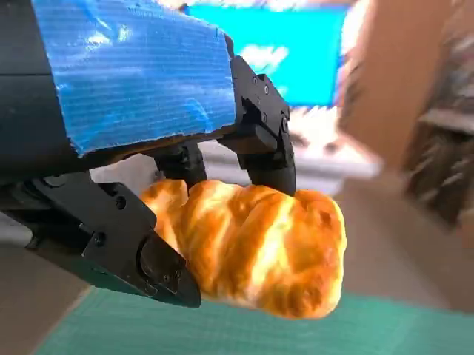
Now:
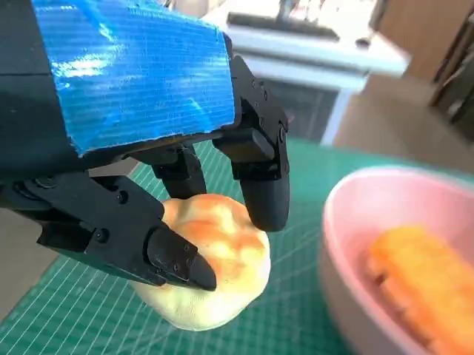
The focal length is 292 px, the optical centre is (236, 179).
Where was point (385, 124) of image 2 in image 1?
[366, 215]
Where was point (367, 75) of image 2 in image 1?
[342, 179]
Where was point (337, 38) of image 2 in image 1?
[307, 143]
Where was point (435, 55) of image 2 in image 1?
[401, 148]
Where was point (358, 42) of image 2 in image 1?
[328, 147]
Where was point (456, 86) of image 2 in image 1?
[426, 176]
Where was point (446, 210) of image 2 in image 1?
out of view
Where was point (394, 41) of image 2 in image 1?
[361, 136]
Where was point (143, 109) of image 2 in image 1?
on the gripper
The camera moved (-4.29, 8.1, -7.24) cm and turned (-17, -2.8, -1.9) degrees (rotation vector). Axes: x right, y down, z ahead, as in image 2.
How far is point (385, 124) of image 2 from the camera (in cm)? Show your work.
Same point in image 1: (366, 215)
Lens distortion: small
Corrected for the turn = (366, 215) rotated by (17, 2.8, 1.9) degrees = (384, 132)
Parallax in y = 132 - 124 = 8 px, too small to triangulate
Estimated depth: about 227.0 cm
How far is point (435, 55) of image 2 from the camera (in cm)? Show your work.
Same point in image 1: (401, 148)
Lens distortion: small
Corrected for the turn = (401, 148) rotated by (17, 2.8, 1.9) degrees = (437, 59)
Parallax in y = 59 - 55 = 4 px, too small to triangulate
Estimated depth: about 284.0 cm
